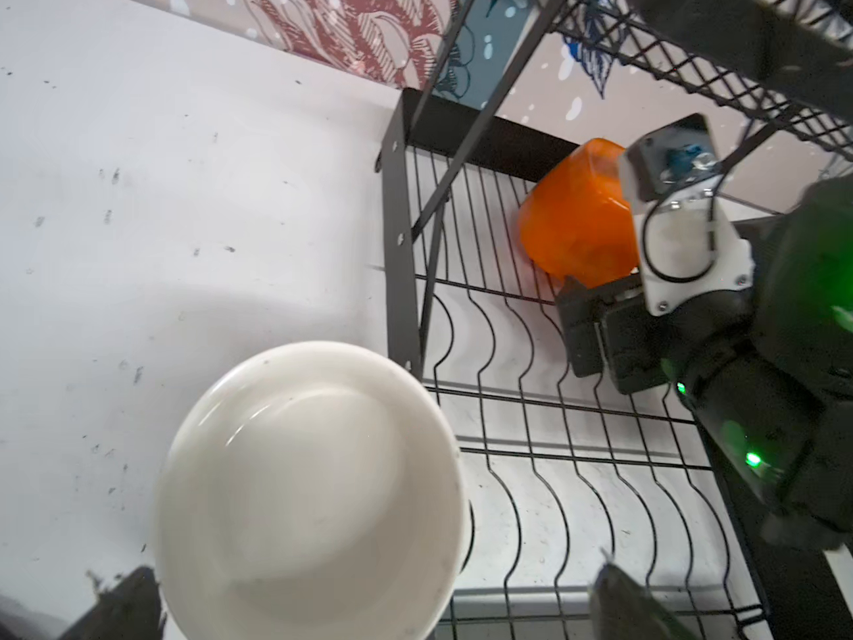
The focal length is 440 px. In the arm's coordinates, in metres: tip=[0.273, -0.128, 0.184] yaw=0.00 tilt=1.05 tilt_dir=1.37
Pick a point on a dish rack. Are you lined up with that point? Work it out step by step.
Dish rack: pixel (817, 30)
Where the gripper would land if lowered vertically: (262, 613)
Offset right in the picture ≈ 0.132 m
Offset up in the picture ≈ 0.149 m
Picture right, in the arm's axes = (cos(yaw), sin(yaw)) = (cos(0.00), sin(0.00)) = (1.000, 0.000)
Picture up, in the arm's axes = (-sin(yaw), cos(yaw)) = (0.000, 1.000)
Move = offset right × picture right + offset up × picture up = 0.132 × (1.000, 0.000) + 0.149 × (0.000, 1.000) = (0.132, 0.149) m
New position = tip + move = (0.273, -0.128) + (0.132, 0.149) = (0.405, 0.021) m
Length of the move = √(0.132² + 0.149²) = 0.199 m
Lined up (within 0.02 m)? 0.199 ≥ 0.02, so no
